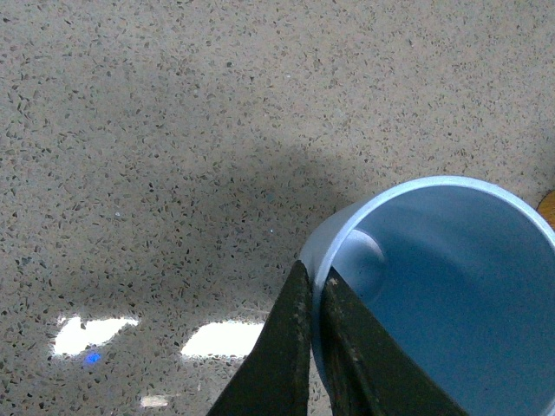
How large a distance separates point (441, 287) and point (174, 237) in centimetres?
12.6

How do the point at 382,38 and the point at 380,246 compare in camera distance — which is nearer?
the point at 380,246

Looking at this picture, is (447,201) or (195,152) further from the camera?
(195,152)

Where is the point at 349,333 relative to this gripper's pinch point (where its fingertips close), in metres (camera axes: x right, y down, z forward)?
(0.005, 0.006, -0.031)

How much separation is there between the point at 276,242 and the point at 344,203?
49mm

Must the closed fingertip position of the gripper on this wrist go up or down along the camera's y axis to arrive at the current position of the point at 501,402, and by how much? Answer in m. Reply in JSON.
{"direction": "down", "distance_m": 0.038}

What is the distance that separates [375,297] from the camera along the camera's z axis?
0.572ft

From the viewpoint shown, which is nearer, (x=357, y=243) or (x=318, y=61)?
(x=357, y=243)

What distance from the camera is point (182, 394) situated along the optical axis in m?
0.17

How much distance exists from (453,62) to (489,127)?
0.06 metres

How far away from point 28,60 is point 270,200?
0.14 metres

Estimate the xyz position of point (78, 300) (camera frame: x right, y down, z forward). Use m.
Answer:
(-0.092, 0.040, 0.159)

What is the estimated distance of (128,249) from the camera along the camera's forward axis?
0.551ft

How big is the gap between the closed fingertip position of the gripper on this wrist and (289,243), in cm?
9.3

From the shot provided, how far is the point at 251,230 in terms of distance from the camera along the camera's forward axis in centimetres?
18.9

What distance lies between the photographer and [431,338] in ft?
0.45

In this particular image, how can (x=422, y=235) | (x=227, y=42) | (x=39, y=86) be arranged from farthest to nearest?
(x=227, y=42) → (x=39, y=86) → (x=422, y=235)

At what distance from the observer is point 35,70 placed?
163 mm

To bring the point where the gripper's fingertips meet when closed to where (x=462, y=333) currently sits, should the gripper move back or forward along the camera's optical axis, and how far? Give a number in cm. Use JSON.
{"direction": "forward", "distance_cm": 2.5}

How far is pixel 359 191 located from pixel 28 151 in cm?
17.5

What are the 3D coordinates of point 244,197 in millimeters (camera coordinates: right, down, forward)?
(-18, -9, 190)

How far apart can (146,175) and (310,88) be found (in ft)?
0.36

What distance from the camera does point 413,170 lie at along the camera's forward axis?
8.96 inches

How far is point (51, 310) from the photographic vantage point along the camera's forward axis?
6.09 inches

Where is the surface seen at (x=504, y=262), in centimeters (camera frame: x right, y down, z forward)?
(7.4, 1.6, 11.1)

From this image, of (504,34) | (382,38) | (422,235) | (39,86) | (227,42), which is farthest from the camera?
(504,34)

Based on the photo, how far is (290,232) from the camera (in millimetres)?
196
